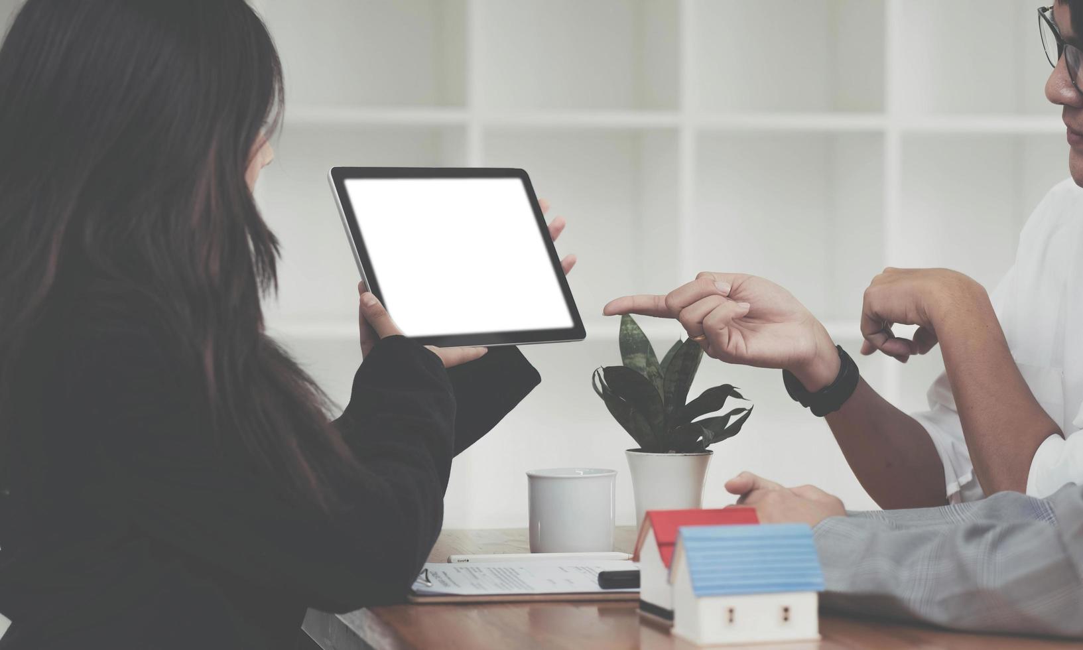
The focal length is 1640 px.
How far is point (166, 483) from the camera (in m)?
1.217
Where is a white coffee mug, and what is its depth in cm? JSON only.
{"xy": [572, 509], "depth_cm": 152.5}
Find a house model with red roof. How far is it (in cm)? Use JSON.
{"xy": [664, 548], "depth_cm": 121.3}
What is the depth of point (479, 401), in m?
1.621
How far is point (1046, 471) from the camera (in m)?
1.537
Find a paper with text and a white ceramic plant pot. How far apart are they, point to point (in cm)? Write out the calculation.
Paper with text: pixel (516, 578), depth ≈ 140.9 cm
White ceramic plant pot: pixel (667, 480), depth ≈ 154.0 cm
Difference across the image ≈ 15.7 cm
Depth difference = 154.0 - 140.9 = 13.1 cm
Distance = √(difference across the image² + depth difference²) = √(15.7² + 13.1²) = 20.4 cm
